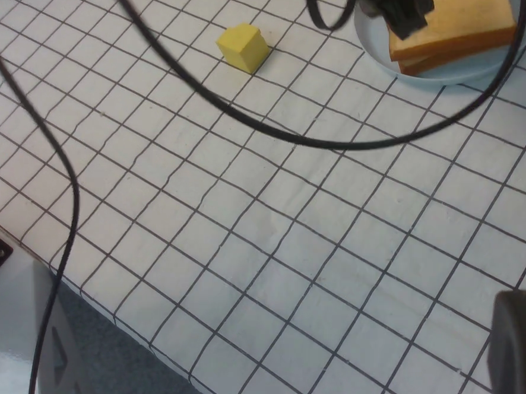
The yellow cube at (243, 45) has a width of 1.9 inches.
